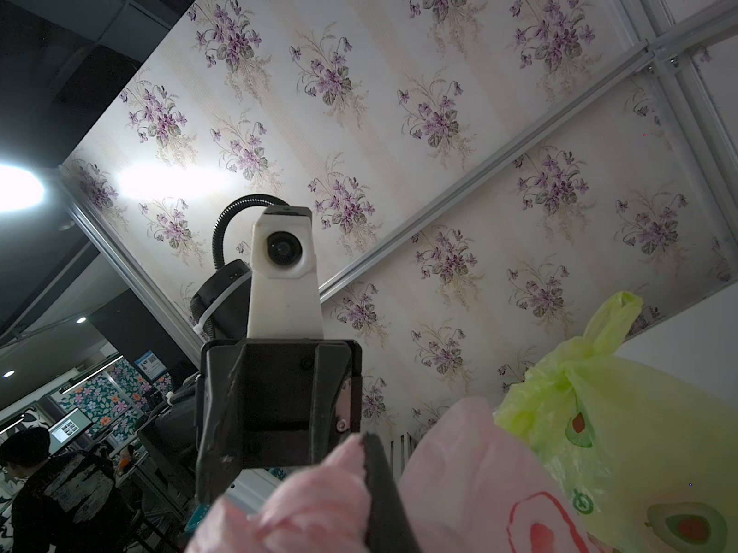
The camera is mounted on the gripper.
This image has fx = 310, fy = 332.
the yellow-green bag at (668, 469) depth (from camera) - 26.2 centimeters
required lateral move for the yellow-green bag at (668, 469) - Right
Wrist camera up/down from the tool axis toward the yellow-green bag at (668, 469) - Down
